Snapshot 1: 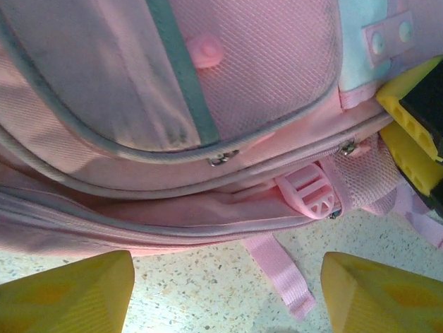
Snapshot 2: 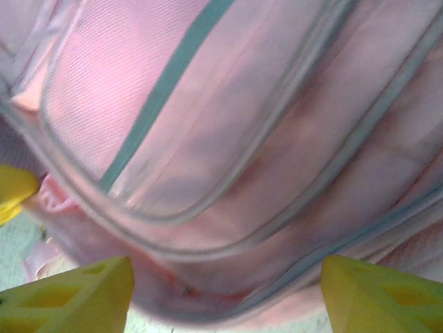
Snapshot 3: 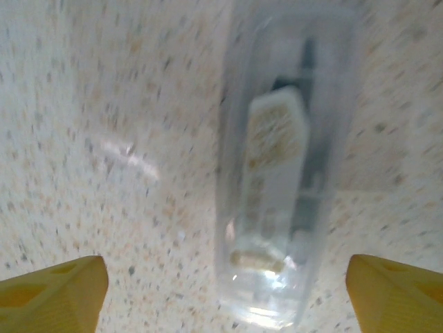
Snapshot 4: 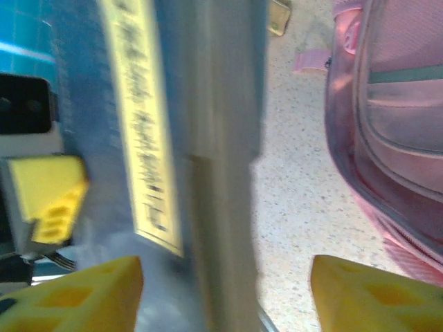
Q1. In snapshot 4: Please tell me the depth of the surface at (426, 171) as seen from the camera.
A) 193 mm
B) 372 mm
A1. A

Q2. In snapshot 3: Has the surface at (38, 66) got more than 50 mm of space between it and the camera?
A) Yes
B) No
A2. A

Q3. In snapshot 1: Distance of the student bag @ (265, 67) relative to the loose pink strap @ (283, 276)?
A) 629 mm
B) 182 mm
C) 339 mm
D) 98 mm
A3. B

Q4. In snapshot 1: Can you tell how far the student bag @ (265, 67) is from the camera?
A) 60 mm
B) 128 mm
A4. B

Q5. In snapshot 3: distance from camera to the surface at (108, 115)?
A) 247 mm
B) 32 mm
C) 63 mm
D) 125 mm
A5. D

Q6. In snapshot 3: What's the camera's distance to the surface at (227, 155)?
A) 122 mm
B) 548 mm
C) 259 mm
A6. A

